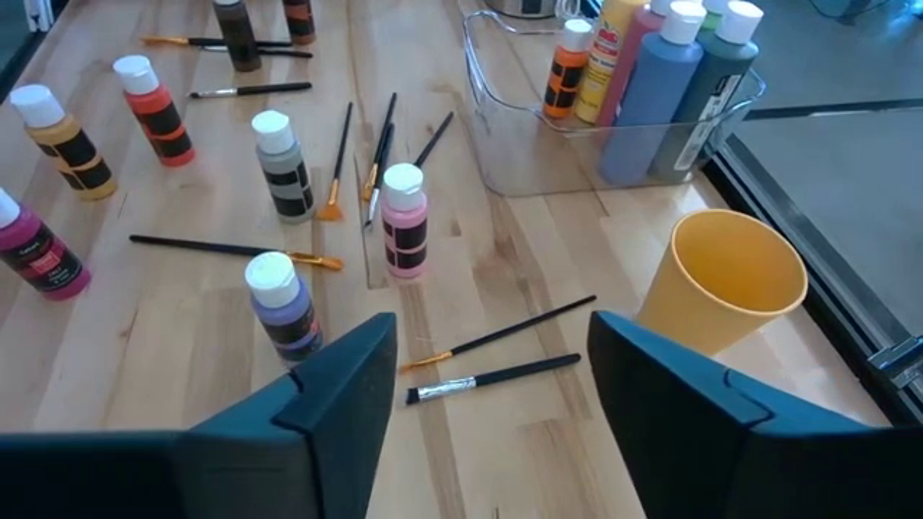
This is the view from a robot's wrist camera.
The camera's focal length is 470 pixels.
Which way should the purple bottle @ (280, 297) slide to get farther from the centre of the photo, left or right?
Left.
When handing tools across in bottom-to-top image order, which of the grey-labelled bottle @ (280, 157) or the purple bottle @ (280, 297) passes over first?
The purple bottle.
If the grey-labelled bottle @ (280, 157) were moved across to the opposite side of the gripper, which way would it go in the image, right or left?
Right.
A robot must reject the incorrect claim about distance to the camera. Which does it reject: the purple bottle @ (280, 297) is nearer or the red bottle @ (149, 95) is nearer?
The red bottle is nearer.
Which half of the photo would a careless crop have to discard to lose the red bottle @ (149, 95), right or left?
Left.
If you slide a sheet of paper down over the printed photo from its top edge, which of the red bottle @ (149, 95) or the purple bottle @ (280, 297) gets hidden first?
The red bottle.
